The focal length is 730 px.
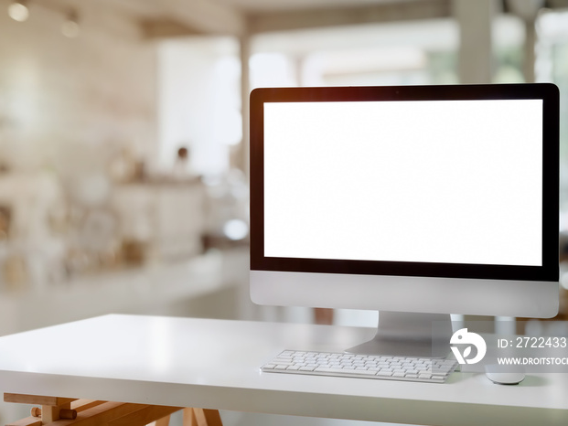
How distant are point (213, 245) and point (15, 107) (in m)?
1.47

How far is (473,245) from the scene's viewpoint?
3.84 feet

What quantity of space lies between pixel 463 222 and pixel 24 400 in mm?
745

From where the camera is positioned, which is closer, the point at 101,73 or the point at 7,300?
the point at 7,300

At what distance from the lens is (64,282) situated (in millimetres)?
3389

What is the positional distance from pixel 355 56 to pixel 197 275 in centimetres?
159

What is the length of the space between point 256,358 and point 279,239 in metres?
0.22

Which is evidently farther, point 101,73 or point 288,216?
point 101,73

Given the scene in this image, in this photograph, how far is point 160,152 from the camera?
4296 millimetres

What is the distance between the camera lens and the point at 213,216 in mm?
4494

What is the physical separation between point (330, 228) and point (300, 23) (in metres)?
3.49

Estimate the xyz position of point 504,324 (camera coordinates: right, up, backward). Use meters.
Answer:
(0.87, -0.44, -2.87)

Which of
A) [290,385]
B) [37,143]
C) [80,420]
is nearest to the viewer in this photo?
[290,385]

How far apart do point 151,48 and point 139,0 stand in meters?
0.28

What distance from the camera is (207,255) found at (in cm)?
439

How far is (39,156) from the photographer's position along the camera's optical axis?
3.57m

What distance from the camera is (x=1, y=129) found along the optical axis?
11.2ft

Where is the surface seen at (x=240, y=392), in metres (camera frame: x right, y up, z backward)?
(-0.06, -0.24, -0.98)

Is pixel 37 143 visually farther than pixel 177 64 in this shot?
No

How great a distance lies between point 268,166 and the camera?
1271 millimetres

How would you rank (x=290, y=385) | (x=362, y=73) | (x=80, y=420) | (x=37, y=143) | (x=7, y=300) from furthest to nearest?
(x=362, y=73) → (x=37, y=143) → (x=7, y=300) → (x=80, y=420) → (x=290, y=385)

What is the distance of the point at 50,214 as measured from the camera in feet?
11.6

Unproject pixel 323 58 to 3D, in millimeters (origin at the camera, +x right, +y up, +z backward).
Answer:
(236, 926, -4374)
